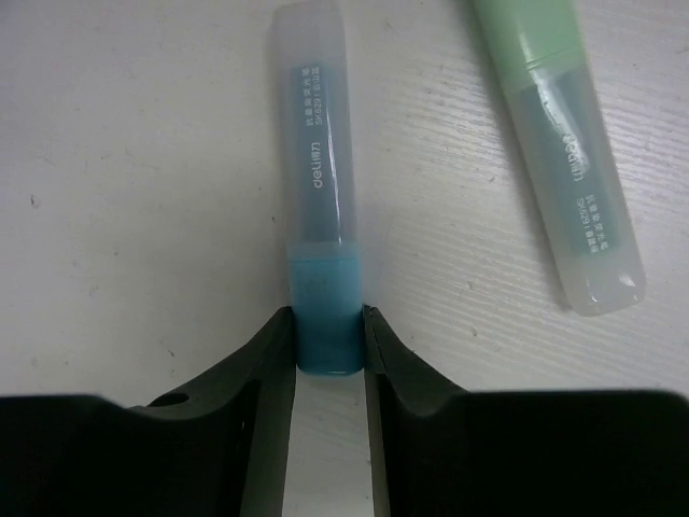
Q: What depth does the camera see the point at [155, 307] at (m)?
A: 0.162 metres
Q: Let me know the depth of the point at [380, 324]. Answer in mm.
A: 122 millimetres
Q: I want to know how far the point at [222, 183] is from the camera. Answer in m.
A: 0.151 metres
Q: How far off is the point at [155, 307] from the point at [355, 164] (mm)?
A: 93 millimetres
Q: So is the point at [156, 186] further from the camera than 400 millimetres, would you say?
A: nope
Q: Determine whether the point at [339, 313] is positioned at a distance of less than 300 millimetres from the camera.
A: yep
